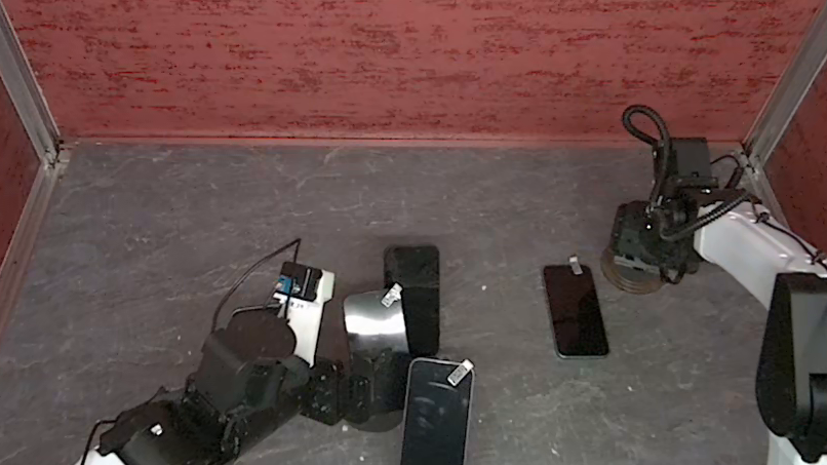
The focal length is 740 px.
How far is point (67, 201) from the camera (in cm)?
116.2
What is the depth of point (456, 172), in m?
1.20
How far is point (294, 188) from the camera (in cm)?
117.8
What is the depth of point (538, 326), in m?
1.02
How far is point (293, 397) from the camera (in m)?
0.66
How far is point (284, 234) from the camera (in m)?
1.12
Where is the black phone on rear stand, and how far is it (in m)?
(419, 269), 0.938 m
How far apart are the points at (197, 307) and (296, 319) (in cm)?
39.7
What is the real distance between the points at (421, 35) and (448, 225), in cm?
28.6
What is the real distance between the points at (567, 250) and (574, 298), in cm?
9.0
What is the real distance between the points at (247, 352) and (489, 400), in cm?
47.3
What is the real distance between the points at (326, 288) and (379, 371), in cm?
10.9
